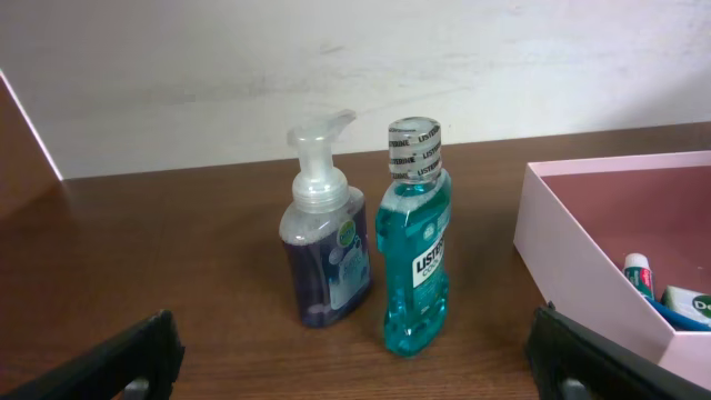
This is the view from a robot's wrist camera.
So how far away from us is the spot at pixel <233, 36> in this picture? Tell me briefly.
=> The depth is 53.6 cm.
In three-dimensional space, how far apart are the spot at pixel <332, 322> and the spot at pixel <233, 36>? Tell me briefly.
=> Estimated: 44.9 cm.
Who is nearer to the camera, the spot at pixel <592, 117> or the spot at pixel <539, 282>? Tell me briefly.
=> The closer one is the spot at pixel <539, 282>.
the camera and the spot at pixel <67, 358> more than 18 cm apart? Answer yes or no.
=> yes
From where this photo was taken, how far away is the spot at pixel <213, 342>? Tell me briefly.
=> I'd say 30.3 cm.
What's the 3D distance the spot at pixel <479, 337> to the spot at pixel <67, 358>? Tell me briefly.
=> ~34.5 cm
How far is the spot at pixel <332, 322> from me, looking through this camera? Tell me briefly.
=> Maybe 30.6 cm.
What is the distance between the camera and the spot at pixel <479, 337>? Tell me briefly.
=> Around 28.5 cm.
